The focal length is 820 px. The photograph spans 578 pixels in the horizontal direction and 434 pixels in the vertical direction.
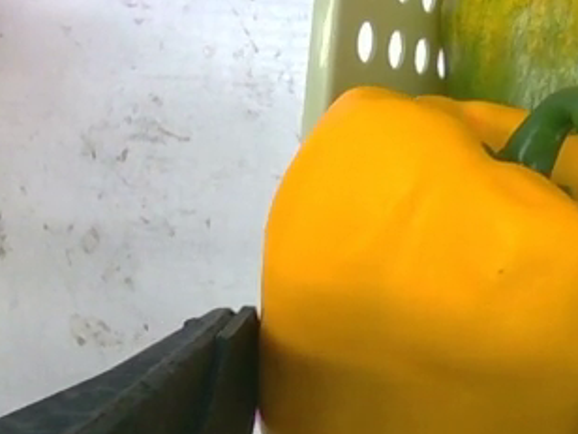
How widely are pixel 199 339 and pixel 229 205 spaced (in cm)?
14.9

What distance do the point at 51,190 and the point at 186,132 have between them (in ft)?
0.19

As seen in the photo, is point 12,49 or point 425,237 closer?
point 425,237

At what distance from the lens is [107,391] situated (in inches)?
4.20

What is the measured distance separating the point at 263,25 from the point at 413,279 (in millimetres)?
160

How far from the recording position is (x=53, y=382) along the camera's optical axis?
1.033 feet

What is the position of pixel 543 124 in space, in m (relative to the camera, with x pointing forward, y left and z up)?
(0.130, -0.042, 0.015)

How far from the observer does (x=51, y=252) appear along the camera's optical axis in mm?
309

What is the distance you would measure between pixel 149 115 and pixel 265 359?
0.16 m

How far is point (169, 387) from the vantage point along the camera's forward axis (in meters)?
0.11

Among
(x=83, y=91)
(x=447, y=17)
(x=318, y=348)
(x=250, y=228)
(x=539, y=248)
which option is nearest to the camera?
(x=539, y=248)

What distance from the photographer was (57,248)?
1.011 ft

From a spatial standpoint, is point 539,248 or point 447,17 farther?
point 447,17

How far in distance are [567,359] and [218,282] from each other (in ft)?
0.58

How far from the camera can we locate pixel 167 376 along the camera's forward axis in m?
0.11

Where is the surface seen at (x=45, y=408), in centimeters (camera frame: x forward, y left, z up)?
(10.3, 2.8, -2.3)

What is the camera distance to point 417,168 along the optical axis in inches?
4.86

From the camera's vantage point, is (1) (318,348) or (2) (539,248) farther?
(1) (318,348)

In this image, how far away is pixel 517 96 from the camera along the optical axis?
17.4 centimetres

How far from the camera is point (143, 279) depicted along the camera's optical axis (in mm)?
292

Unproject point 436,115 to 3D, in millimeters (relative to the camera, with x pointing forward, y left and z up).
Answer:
(130, -24, 16)

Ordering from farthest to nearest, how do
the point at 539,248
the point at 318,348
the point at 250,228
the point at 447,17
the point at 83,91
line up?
the point at 83,91
the point at 250,228
the point at 447,17
the point at 318,348
the point at 539,248
